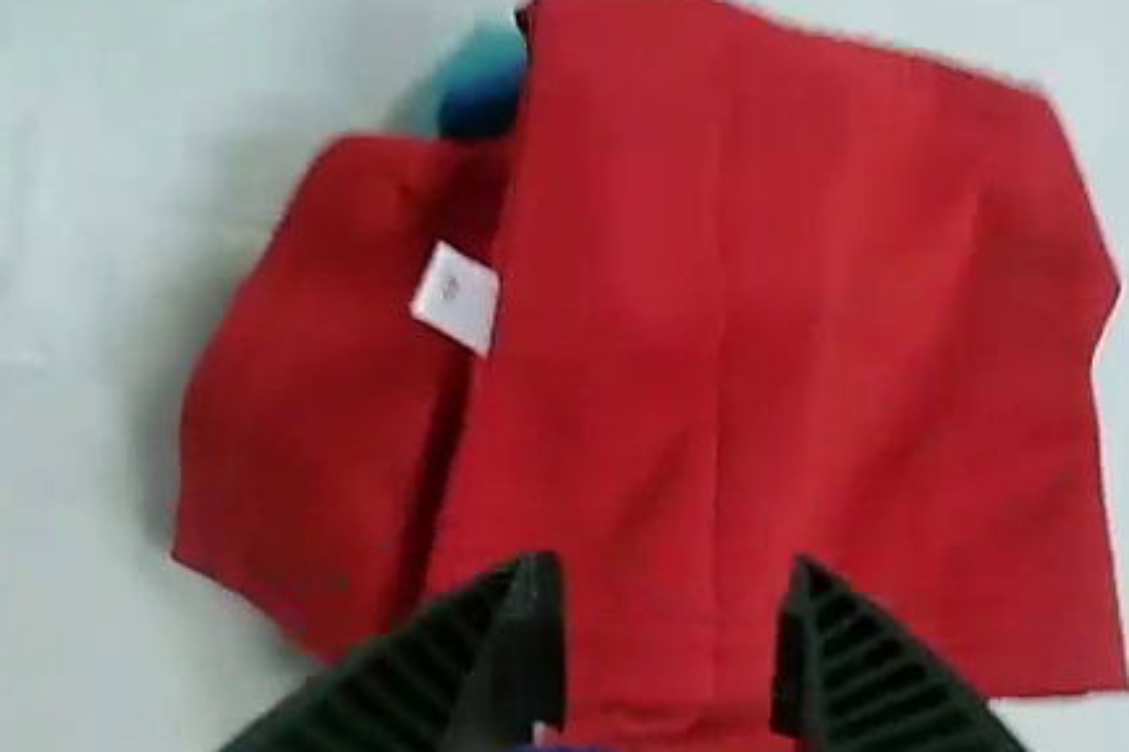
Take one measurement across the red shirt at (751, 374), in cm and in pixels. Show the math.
Actual size: about 18.4 cm
Endpoints: (195, 374), (1091, 374)
Apparent size = 1091 - 195 = 896 px
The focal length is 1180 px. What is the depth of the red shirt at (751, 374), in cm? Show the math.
Distance = focal length * actual size / apparent size = 1180 * 18.4 / 896 = 24.2 cm
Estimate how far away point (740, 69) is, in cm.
23.5
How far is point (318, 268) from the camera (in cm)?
23.6
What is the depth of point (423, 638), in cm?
11.6
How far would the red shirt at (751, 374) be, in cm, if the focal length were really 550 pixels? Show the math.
Distance = focal length * actual size / apparent size = 550 * 18.4 / 896 = 11.3 cm
